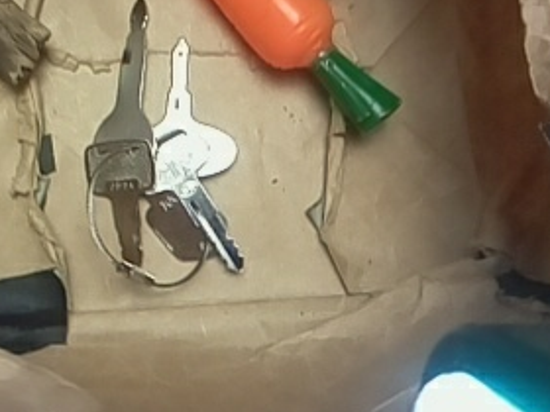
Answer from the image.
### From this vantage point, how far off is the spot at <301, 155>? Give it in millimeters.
I'd say 241 mm.

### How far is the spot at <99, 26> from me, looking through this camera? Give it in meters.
The camera is 0.227 m from the spot at <99, 26>.

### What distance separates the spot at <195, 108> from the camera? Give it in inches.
About 9.2 in from the camera.

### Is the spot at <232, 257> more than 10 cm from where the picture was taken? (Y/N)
Y

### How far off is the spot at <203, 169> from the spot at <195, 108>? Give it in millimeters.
Best guess: 23 mm.

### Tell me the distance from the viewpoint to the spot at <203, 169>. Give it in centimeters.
The spot at <203, 169> sits about 23.1 cm away.

